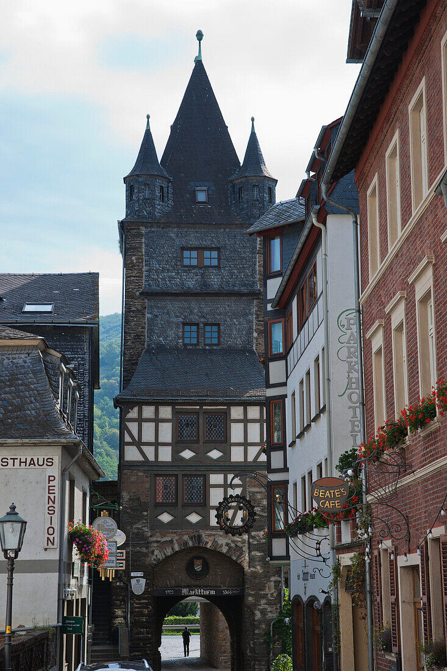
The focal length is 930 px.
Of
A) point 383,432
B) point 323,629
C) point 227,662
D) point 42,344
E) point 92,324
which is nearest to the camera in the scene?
point 383,432

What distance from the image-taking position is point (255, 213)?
38.6 meters

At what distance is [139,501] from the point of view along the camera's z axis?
32000 millimetres

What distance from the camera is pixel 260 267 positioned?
1508 inches

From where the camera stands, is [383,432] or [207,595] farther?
[207,595]

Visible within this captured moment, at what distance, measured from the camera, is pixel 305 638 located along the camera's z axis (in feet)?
66.0

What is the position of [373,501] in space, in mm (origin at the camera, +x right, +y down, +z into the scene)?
(2001, 2216, 12344)

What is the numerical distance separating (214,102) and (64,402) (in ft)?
75.4

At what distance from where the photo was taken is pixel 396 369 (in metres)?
11.0

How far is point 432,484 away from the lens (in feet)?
30.2

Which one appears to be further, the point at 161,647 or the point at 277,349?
the point at 161,647

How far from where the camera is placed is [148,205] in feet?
126

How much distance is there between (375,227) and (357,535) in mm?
4461

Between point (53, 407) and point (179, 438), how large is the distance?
13.0 metres

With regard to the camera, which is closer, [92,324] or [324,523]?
[324,523]

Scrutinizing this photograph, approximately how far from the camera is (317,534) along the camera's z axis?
1811 cm

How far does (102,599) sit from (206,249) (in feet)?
47.6

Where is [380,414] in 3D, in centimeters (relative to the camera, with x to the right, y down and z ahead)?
(205, 103, 1206)

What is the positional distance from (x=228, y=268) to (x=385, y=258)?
2665 centimetres

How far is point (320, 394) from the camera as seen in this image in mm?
17766

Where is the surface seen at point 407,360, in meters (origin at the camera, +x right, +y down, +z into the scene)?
(2.05, 0.28, 10.32)

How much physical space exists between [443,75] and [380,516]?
590 cm

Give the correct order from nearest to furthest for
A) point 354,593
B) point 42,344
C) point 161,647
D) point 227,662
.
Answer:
point 354,593
point 42,344
point 227,662
point 161,647
